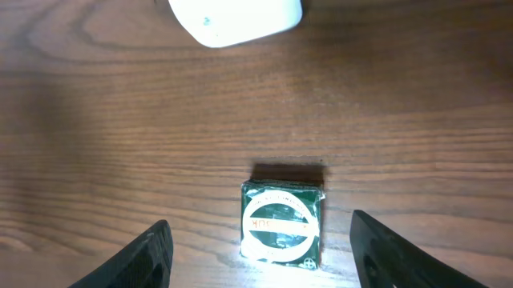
gripper approach offset of the teal packet (inches): 3
